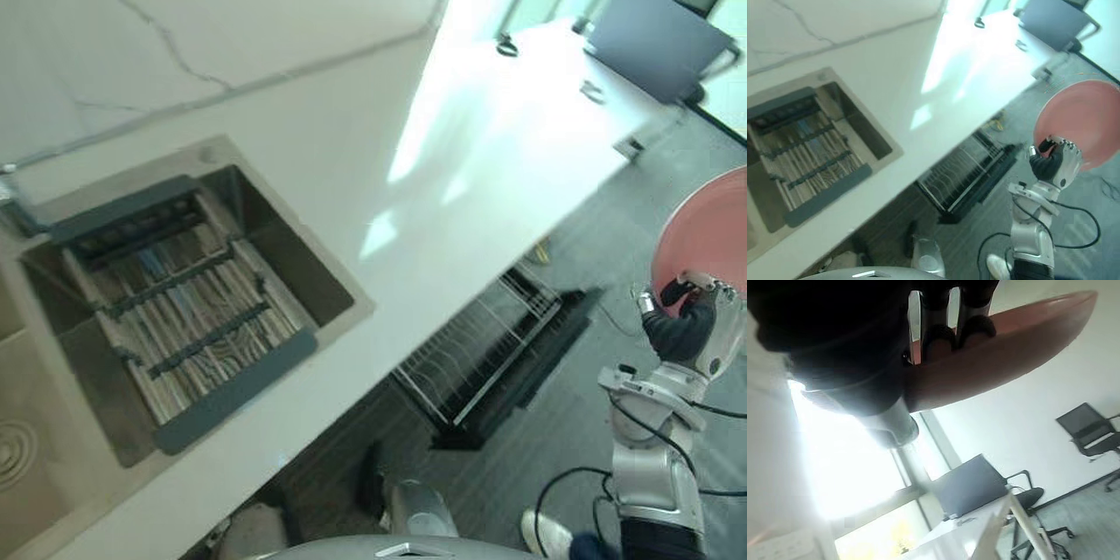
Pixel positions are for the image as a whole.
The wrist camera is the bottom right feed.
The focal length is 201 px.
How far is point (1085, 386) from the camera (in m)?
1.80
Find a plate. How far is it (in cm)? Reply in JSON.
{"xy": [1019, 340], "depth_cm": 7.3}
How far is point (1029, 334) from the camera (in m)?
0.07
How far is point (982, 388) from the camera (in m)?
0.09
